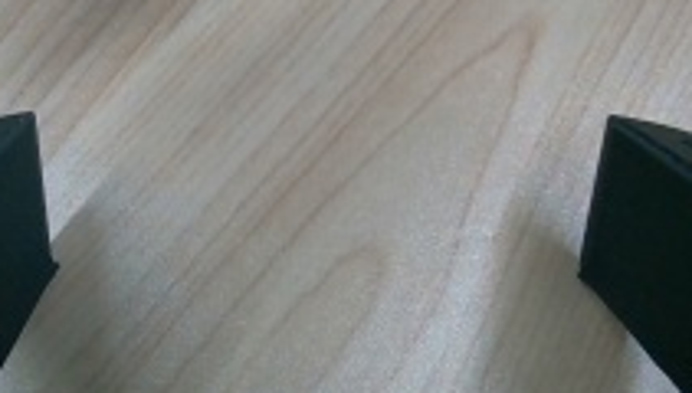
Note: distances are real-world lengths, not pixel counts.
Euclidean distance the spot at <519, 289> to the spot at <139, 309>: 5.4 centimeters.
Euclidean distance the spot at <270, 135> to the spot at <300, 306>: 2.7 centimeters.
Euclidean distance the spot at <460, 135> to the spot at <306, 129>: 2.4 centimeters.
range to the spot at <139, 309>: 9.8 centimeters.
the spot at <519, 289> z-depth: 10.6 centimeters.
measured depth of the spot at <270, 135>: 11.1 centimeters.
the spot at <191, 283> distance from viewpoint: 10.1 centimeters.
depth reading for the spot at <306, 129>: 11.2 centimeters.
